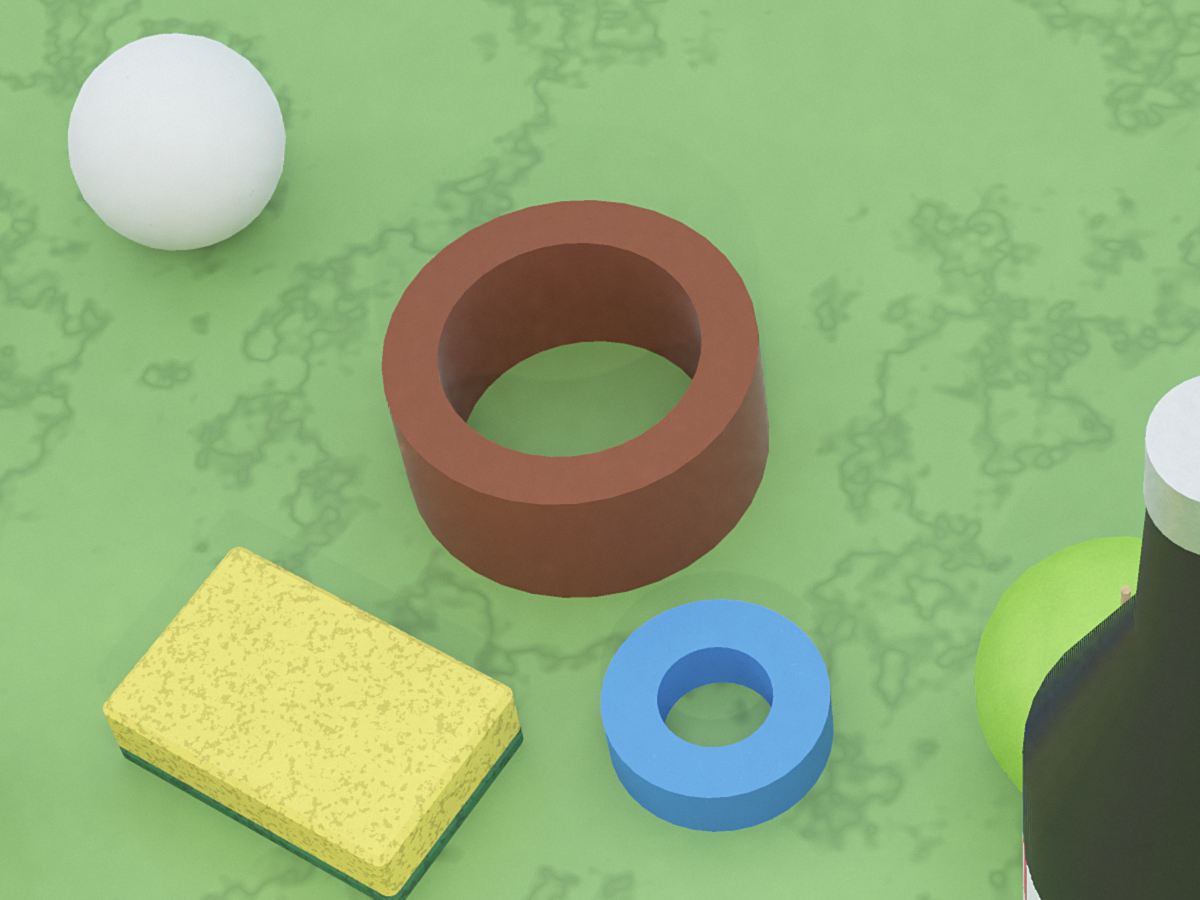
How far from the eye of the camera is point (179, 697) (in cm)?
93.2

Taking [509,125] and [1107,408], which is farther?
[509,125]

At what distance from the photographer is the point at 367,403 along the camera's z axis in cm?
101.7

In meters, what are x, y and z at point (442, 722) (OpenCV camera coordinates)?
(-0.043, 0.074, 0.918)

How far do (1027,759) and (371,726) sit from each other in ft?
0.85

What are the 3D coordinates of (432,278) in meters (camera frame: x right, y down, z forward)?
(-0.049, -0.050, 0.981)

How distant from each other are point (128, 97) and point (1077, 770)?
1.433 ft

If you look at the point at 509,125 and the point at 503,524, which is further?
the point at 509,125

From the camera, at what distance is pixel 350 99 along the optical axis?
1088mm

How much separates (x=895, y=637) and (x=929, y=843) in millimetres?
66

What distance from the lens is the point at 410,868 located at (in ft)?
2.99

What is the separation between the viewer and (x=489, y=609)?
0.97 meters

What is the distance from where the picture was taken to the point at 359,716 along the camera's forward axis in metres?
0.92

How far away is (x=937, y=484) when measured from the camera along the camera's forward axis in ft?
3.21

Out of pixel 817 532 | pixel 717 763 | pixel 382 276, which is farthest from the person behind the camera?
pixel 382 276

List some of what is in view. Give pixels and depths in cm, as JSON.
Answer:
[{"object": "ball", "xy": [176, 141], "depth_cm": 100.8}, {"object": "sponge", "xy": [315, 725], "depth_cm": 92.2}]

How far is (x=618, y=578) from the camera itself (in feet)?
3.16

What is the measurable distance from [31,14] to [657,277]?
0.27 m
